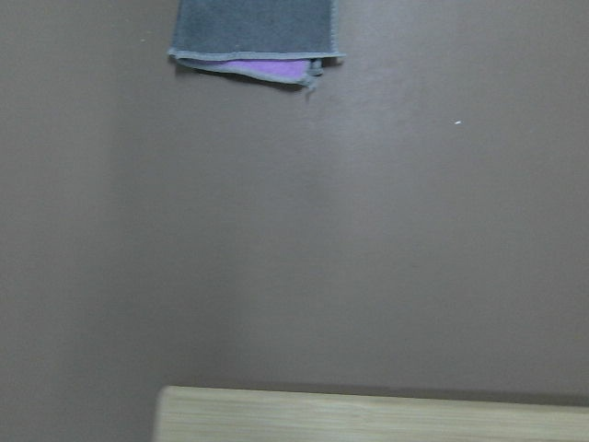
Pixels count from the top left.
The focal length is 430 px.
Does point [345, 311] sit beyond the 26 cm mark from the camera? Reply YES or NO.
YES

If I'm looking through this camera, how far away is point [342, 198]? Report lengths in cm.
34.2

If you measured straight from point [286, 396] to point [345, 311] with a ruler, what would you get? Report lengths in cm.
7.6

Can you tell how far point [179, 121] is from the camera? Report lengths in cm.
34.4

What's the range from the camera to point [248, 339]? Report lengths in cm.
32.7

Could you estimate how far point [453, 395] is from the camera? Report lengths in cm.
32.7

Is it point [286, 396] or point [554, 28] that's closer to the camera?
point [286, 396]

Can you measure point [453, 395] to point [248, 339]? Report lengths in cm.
16.4

